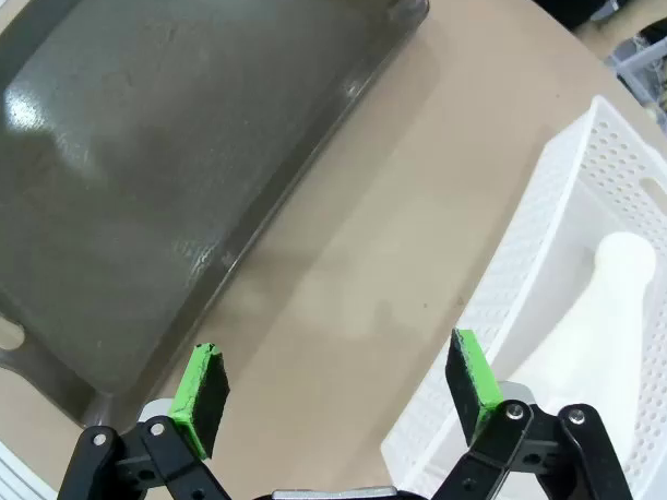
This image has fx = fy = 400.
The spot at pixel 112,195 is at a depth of 23.1 cm.
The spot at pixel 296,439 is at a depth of 24.1 cm.
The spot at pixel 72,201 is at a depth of 22.6 cm.
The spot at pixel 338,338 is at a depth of 25.0 cm.
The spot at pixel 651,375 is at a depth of 25.4 cm.
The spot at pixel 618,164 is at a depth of 24.6 cm.
